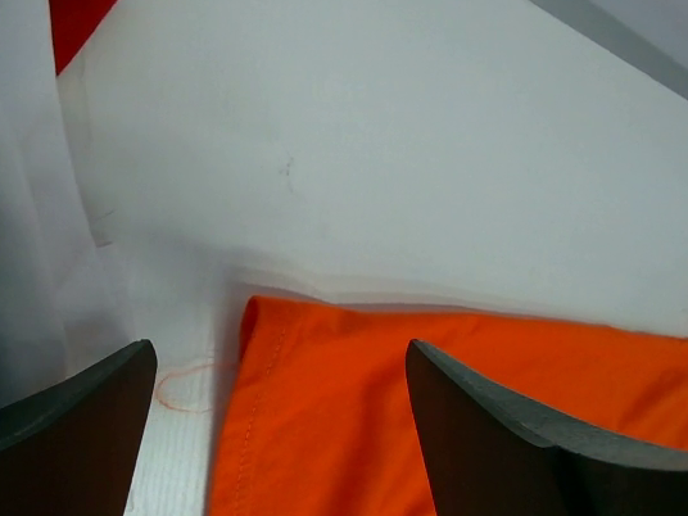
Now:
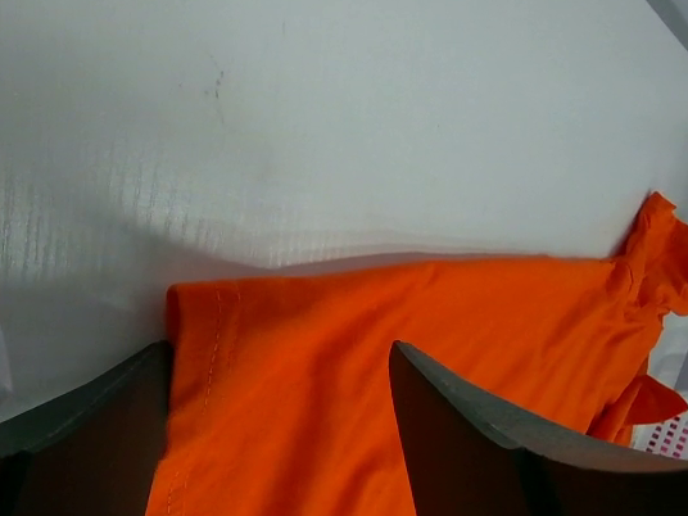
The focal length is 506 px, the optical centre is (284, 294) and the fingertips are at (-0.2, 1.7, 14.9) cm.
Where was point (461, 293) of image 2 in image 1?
[510, 348]
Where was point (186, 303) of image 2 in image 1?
[261, 308]
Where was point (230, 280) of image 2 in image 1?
[293, 301]
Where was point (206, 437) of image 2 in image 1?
[269, 432]
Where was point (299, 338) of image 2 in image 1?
[349, 363]
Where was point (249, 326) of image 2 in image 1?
[305, 342]
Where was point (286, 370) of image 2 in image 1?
[338, 390]
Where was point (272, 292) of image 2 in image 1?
[326, 317]
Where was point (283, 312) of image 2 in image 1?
[335, 335]
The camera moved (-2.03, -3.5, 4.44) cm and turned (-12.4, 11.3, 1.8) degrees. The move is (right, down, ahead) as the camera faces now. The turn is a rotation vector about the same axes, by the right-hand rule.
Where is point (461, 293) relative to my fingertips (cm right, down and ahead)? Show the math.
In image 1: (510, 348)
Lens distortion: small
Without the rotation = (510, 348) rotated by (12.4, -11.3, -1.8) degrees = (398, 233)
Disparity in x = 398 - 461 = -63 px
Pixels from centre = 398 - 284 = 114 px
Depth = (focal length * move right - pixels from centre * move ahead) / disparity = (506 * (-2.03) - 114 * 4.44) / (-63) = (-1027.18 - 506.16) / (-63) = -1533.34 / (-63) = 24.3 cm
Right of the camera = (x - centre x) * depth / focal length = (461 - 284) * 24.3 / 506 = 8.5 cm
Down from the camera = (y - centre y) * depth / focal length = (293 - 294) * 24.3 / 506 = 0.0 cm
Offset = (right, down, depth) - fingertips = (8.5, 0.0, 24.3) - (-0.2, 1.7, 14.9) = (8.7, -1.7, 9.4) cm
Would the fingertips close on that exact spot? no
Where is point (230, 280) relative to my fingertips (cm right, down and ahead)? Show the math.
In image 1: (293, 301)
Lens distortion: small
Without the rotation = (293, 301) rotated by (12.4, -11.3, -1.8) degrees = (189, 190)
Disparity in y = 190 - 280 = -90 px
Pixels from centre = 190 - 294 = -104 px
Depth = (focal length * move down - pixels from centre * move ahead) / disparity = (506 * (-3.5) - (-104) * 4.44) / (-90) = (-1771 - (-461.76)) / (-90) = -1309.24 / (-90) = 14.5 cm
Right of the camera = (x - centre x) * depth / focal length = (230 - 284) * 14.5 / 506 = -1.5 cm
Down from the camera = (y - centre y) * depth / focal length = (280 - 294) * 14.5 / 506 = -0.4 cm
Offset = (right, down, depth) - fingertips = (-1.5, -0.4, 14.5) - (-0.2, 1.7, 14.9) = (-1.3, -2.1, -0.4) cm
Would the fingertips close on that exact spot? maybe
